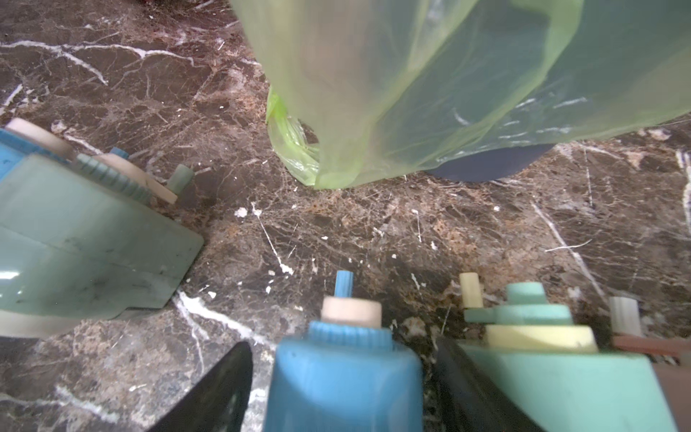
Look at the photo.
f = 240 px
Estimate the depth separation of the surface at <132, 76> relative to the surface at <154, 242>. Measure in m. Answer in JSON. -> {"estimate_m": 0.107}
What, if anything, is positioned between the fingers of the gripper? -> A blue plastic object
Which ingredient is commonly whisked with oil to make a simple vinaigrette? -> Vinegar
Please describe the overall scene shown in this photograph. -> A dark gripper reaches over a brown marbled surface with white veins, with a blue plastic object between its fingers. Similar objects in green and other pastel colours lie to the left and right. A translucent green plastic bag hangs over the upper part of the view.
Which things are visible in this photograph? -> A translucent green plastic bag, several pastel plastic objects with stacked tops, dark gripper fingers and a brown marbled surface are visible.
